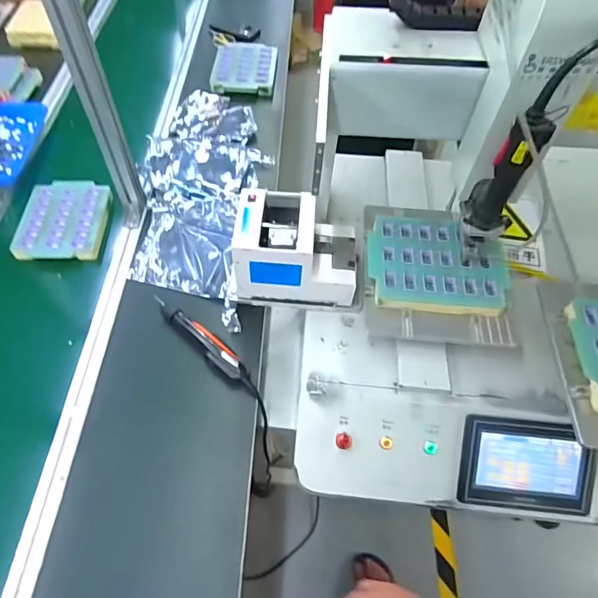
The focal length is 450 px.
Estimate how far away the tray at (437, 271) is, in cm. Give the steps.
Edges: (366, 261), (508, 268)
True span: about 24.4 cm
Span in the image = sqrt((508 - 366)^2 + (268 - 261)^2) = 142 px
Distance from the camera = focal length * true span / span in the image = 450 * 24.4 / 142 = 77.3 cm
